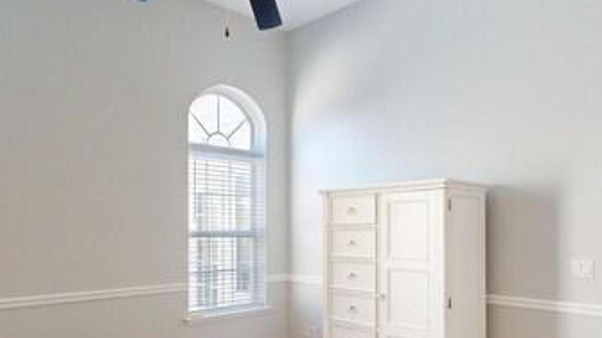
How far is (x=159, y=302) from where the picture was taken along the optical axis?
12.4ft

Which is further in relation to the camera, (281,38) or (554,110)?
(281,38)

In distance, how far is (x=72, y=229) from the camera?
3385 mm

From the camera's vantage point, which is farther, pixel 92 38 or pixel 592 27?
pixel 92 38

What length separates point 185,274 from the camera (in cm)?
397

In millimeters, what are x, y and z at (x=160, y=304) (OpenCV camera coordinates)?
(-1112, 1083, 3785)

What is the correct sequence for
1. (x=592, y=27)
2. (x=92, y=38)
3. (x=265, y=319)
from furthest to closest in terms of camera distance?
(x=265, y=319) > (x=92, y=38) > (x=592, y=27)

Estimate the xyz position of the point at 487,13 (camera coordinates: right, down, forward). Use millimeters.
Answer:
(1275, -1040, 3549)

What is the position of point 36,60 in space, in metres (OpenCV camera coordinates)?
(-1.76, -0.70, 3.35)

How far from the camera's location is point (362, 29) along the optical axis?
14.3ft

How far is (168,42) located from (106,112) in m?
0.80

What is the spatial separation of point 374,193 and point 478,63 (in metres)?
1.15

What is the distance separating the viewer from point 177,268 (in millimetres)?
3918

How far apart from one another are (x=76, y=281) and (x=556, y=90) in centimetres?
341

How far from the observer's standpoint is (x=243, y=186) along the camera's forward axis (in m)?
4.62

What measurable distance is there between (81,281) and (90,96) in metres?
1.32

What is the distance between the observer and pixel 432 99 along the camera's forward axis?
3817 mm

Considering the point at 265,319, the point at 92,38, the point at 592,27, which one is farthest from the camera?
the point at 265,319

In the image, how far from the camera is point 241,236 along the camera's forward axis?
14.8ft

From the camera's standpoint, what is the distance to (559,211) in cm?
308

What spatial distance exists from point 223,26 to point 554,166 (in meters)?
2.91

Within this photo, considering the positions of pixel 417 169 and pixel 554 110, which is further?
pixel 417 169

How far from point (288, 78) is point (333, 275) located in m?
2.13
